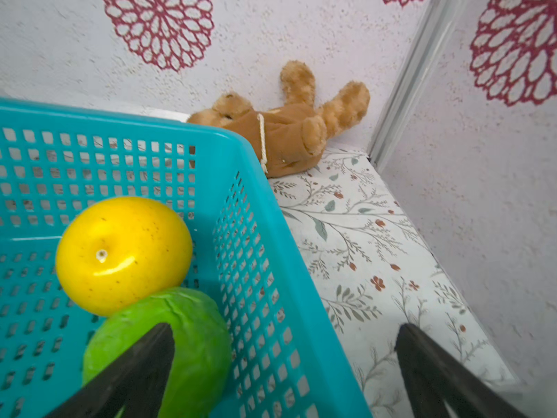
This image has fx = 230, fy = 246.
Answer this for the image: the teal basket seen at <272, 253> closer to the camera than the yellow round fruit seen at <122, 253>? Yes or no? yes
Estimate depth: the surface at <513, 37>. Measure in inches. 11.1
From where this photo was taken, how far away is the surface at <234, 352>, in inches? 7.1
camera to the surface at <354, 152> distance pls
Measure in inches. 19.9
The surface at <19, 390> — depth, in inches? 6.1
So how far away from us is the surface at <88, 394> in this picture, in inches? 2.5
Which object lies further away from the lens, the surface at <39, 44> or the surface at <13, 202>? surface at <39, 44>
How far from the teal basket seen at <272, 253> is the yellow round fruit seen at <122, 253>, in inches? 4.5
